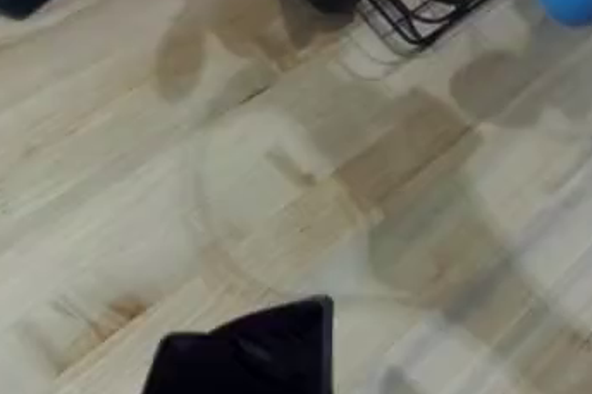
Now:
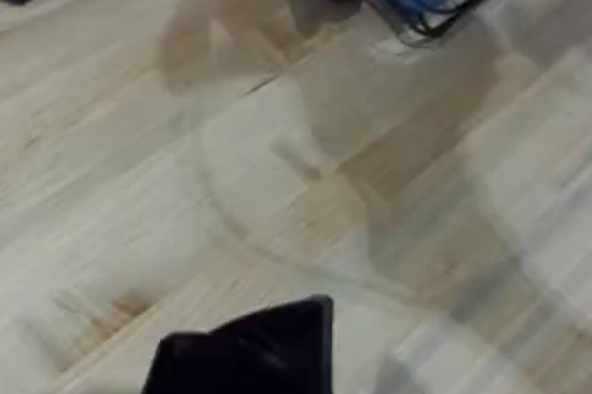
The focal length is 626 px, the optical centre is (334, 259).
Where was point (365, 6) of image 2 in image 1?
[357, 16]
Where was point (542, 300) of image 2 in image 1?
[536, 301]
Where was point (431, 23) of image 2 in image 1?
[421, 32]
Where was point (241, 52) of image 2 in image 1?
[236, 62]
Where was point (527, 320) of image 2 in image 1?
[521, 322]
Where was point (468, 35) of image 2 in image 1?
[459, 44]
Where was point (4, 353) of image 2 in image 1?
[3, 355]
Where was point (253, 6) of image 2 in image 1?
[248, 18]
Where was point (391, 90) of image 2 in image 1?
[383, 97]
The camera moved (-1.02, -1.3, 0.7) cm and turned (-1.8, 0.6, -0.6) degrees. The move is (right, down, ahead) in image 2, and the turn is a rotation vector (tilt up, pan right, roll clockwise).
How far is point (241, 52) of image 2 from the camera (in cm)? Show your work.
Match in image 1: (236, 62)
Lens distortion: small
Without the rotation = (236, 62) rotated by (1.8, -0.6, 0.6) degrees = (230, 39)
Shift in y = 39 - 52 = -13 px
Pixels from centre = 39 - 259 = -220 px
Depth = (focal length × move down - pixels from centre × move ahead) / shift = (626 × (-1.3) - (-220) × 0.7) / (-13) = (-813.8 - (-154)) / (-13) = -659.8 / (-13) = 50.8 cm
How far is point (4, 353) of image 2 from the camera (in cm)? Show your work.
Match in image 1: (3, 355)
Lens distortion: small
Without the rotation = (3, 355) rotated by (1.8, -0.6, 0.6) degrees = (-5, 332)
Shift in y = 332 - 353 = -21 px
Pixels from centre = 332 - 259 = 73 px
Depth = (focal length × move down - pixels from centre × move ahead) / shift = (626 × (-1.3) - 73 × 0.7) / (-21) = (-813.8 - 51.1) / (-21) = -864.9 / (-21) = 41.2 cm
